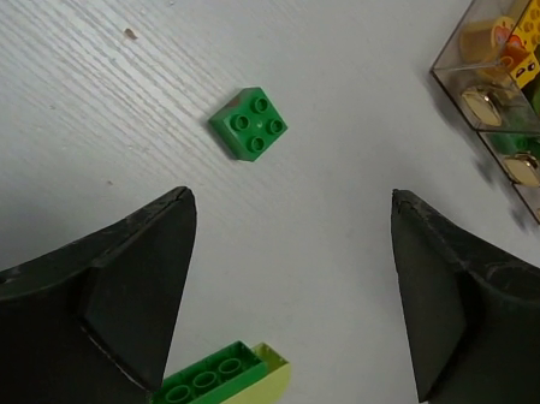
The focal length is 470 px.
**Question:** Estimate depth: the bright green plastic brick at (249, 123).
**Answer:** ~26.8 centimetres.

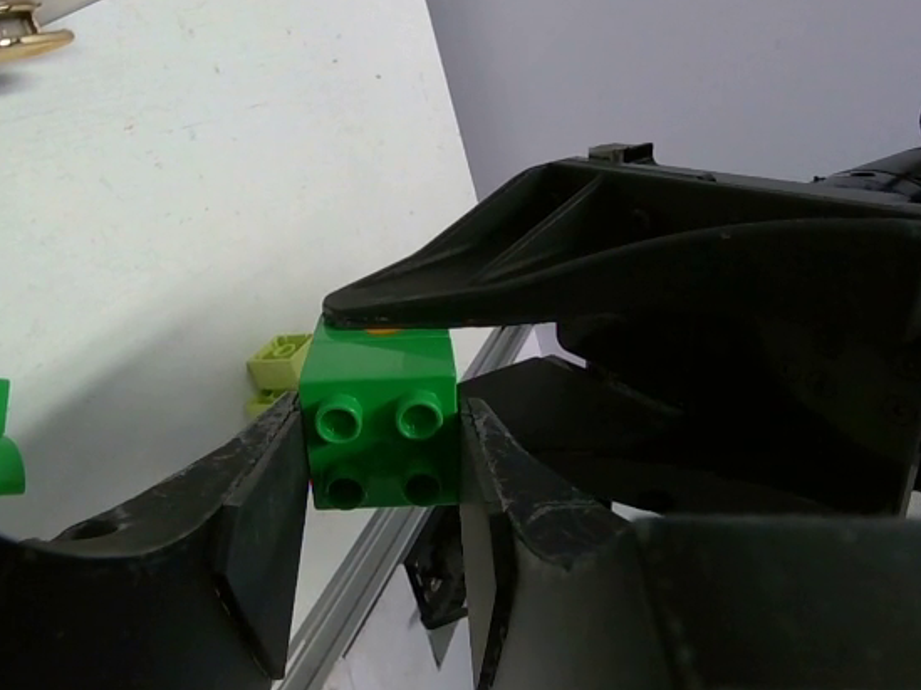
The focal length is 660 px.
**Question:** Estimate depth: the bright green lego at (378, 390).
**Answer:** ~13.3 centimetres.

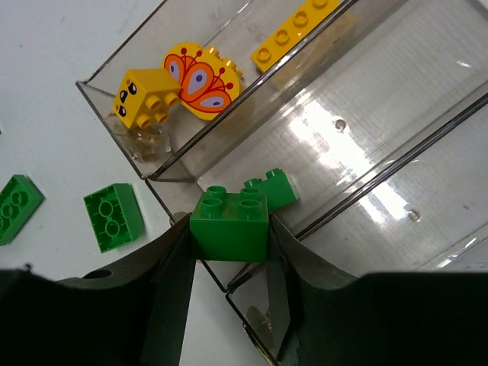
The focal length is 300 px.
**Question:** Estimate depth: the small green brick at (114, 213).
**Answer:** ~23.4 centimetres.

